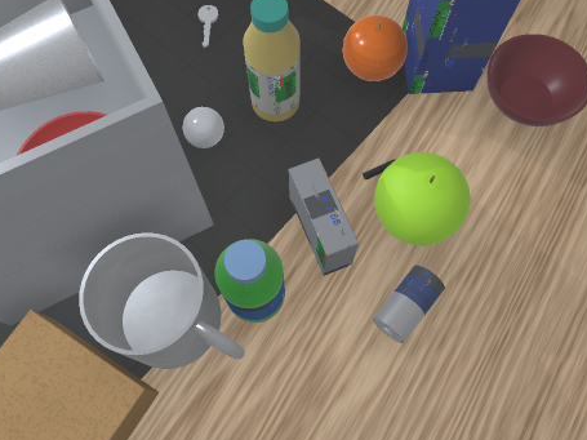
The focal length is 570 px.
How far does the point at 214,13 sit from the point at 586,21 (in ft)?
1.325

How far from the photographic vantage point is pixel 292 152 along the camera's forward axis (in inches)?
22.33

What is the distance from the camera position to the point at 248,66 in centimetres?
51.0

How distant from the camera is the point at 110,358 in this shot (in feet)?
1.645

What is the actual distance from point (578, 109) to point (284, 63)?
281 mm

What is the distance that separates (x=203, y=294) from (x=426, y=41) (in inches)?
11.63

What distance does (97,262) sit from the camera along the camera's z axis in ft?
1.396

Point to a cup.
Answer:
[32,57]

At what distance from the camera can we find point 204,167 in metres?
0.563

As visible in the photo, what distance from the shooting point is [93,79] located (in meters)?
0.552

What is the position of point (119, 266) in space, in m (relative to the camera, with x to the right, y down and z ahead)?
(-0.140, 0.037, 0.461)

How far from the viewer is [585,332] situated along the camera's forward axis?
1.660 feet

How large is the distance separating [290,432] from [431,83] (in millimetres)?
356

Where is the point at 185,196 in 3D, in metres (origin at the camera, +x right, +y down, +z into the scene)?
(-0.087, -0.019, 0.460)

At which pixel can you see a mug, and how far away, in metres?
(152, 303), 0.513 metres

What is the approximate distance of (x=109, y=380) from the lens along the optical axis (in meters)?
0.447
